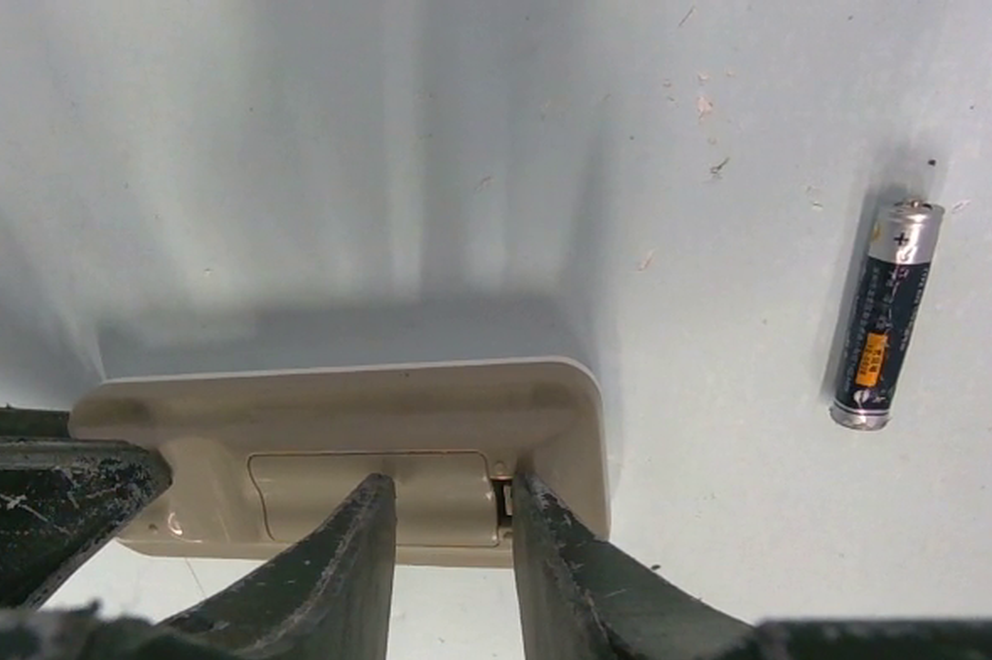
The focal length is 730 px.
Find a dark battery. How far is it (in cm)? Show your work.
Pixel: (908, 219)
Edge pixels: (853, 429), (913, 201)
Size in pixels = sqrt((913 - 853)^2 + (429 - 201)^2) = 236 px
True size ≈ 4.3 cm
Depth = focal length * true size / size in pixels = 730 * 4.3 / 236 = 13.3 cm
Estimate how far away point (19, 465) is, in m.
0.146
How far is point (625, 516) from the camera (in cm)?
17.1
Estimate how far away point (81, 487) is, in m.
0.156
